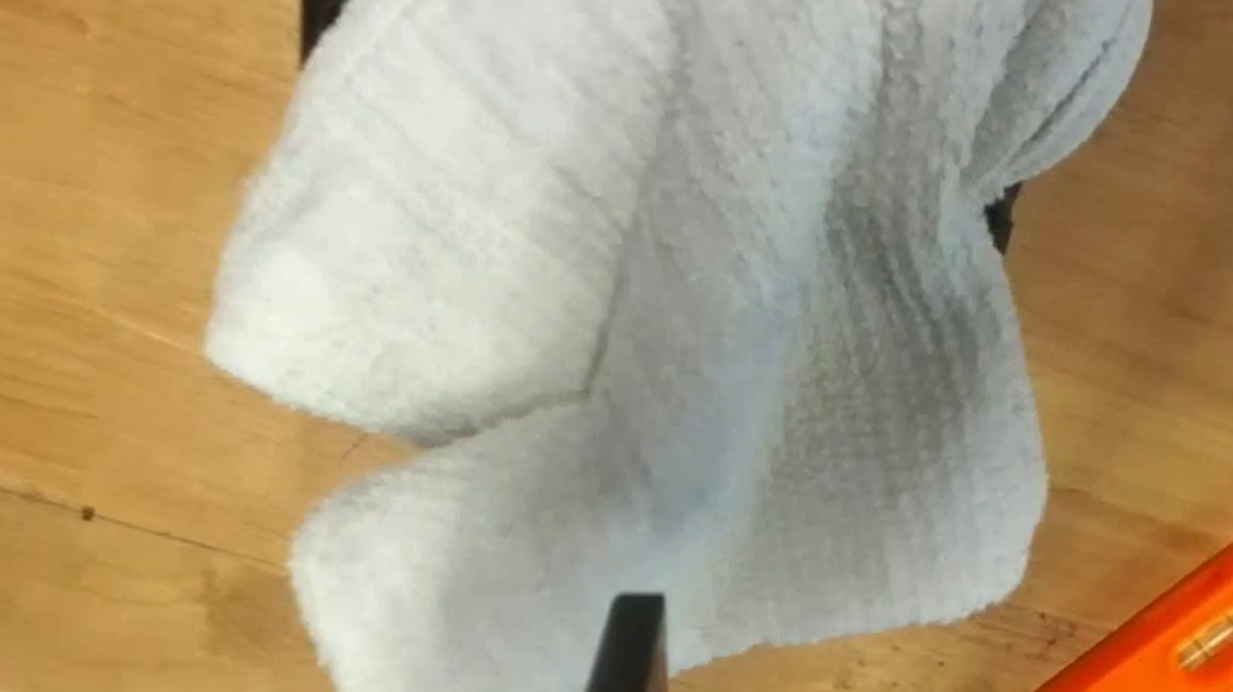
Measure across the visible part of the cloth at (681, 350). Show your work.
True size ≈ 14.3 cm
Opposite edges: (205, 350), (1021, 350)
Size in the image = 1021 - 205 = 816 px
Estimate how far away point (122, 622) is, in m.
0.389
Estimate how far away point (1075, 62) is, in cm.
18.7
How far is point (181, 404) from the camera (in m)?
0.359
